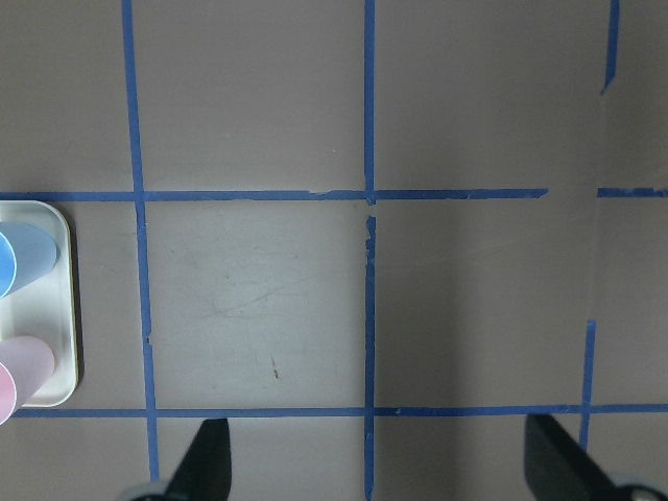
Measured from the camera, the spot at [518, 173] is 19.8 in away.
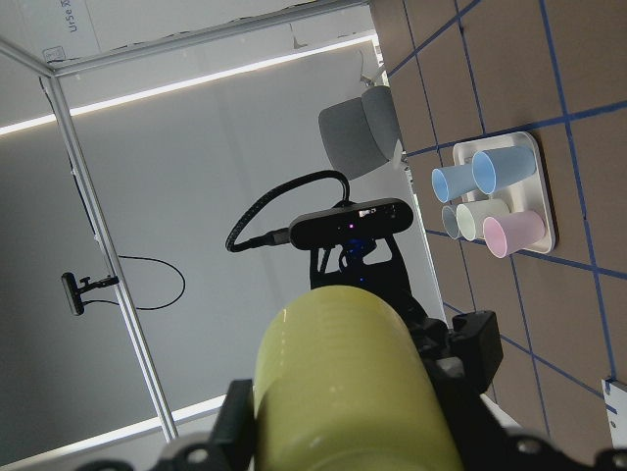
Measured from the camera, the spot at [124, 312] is 51.3 in away.
